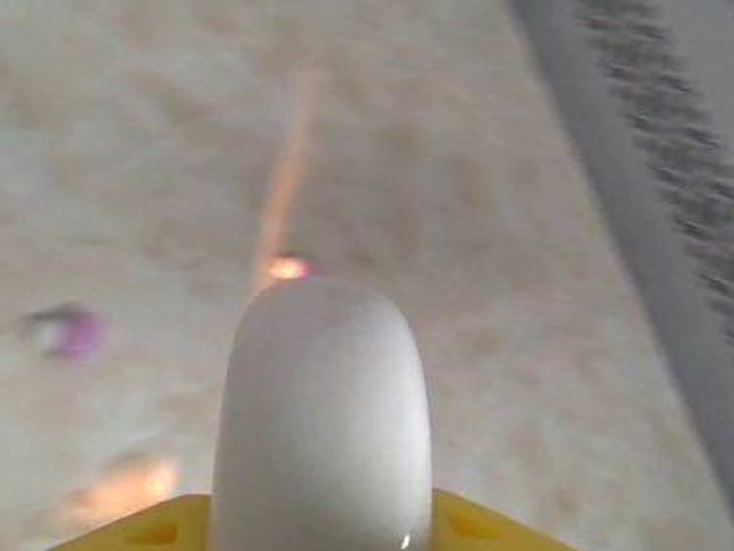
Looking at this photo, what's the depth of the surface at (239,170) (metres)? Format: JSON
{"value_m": 0.412}
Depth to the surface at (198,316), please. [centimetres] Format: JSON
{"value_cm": 35.5}
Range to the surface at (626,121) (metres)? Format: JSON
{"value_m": 0.829}
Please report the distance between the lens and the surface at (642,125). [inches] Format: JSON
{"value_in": 32.3}
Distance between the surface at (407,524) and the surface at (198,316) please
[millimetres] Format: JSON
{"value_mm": 297}
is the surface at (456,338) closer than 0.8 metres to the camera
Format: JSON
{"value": true}
